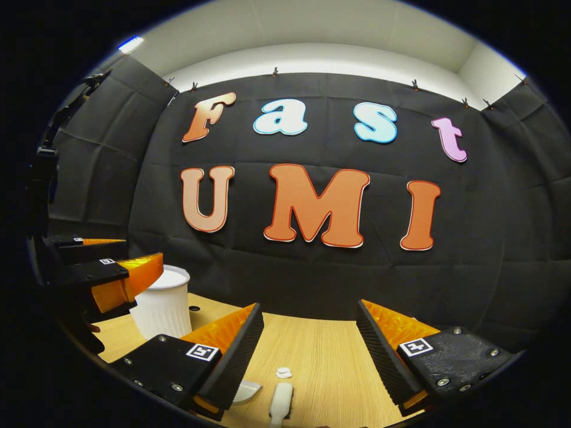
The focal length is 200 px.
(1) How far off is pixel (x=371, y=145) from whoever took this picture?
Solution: approximately 61.8 cm
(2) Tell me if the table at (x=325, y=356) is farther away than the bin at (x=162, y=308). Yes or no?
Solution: yes
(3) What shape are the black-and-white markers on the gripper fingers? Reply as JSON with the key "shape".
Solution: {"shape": "square"}
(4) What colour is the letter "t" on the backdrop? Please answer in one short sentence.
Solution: It is a pinkish purple.
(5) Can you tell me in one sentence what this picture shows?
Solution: A fisheye view shows black and orange gripper fingers over a wooden table with a white bin on it, in front of a black cloth backdrop decorated with colourful letters spelling "Fast UMI".
